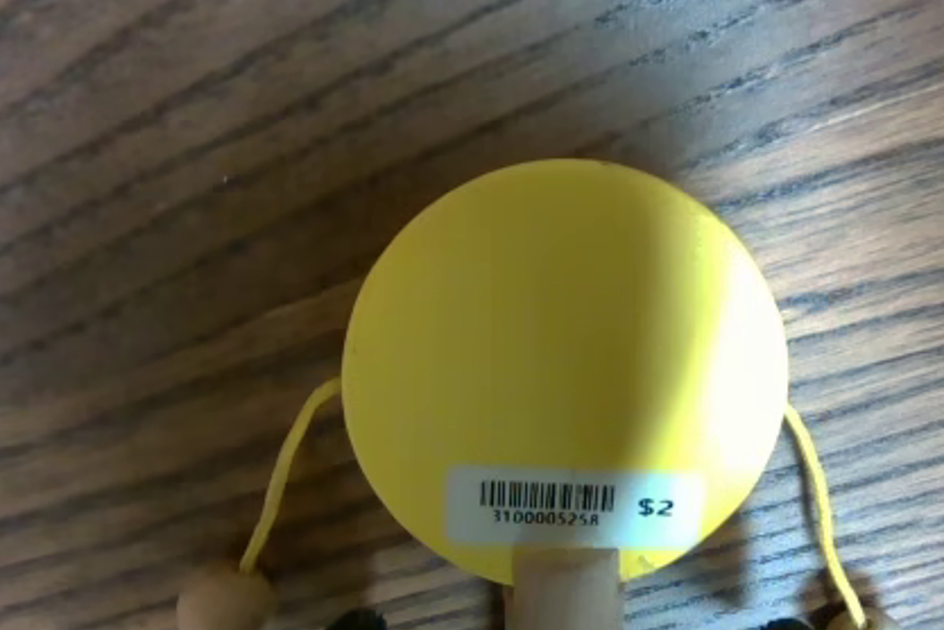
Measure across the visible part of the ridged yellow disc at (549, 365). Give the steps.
Physical size ~ 4.7 cm
Edges: (344, 413), (778, 312)
Size in the image = sqrt((778 - 344)**2 + (413 - 312)**2) = 446 px
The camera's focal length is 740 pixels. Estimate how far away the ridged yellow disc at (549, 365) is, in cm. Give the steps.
Distance from the camera = focal length * physical size / size in the image = 740 * 4.7 / 446 = 7.8 cm
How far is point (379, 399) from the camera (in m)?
0.078
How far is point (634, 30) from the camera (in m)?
0.079
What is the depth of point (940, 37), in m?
0.080
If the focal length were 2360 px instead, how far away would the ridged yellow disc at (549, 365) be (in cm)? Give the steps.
Distance from the camera = focal length * physical size / size in the image = 2360 * 4.7 / 446 = 24.9 cm
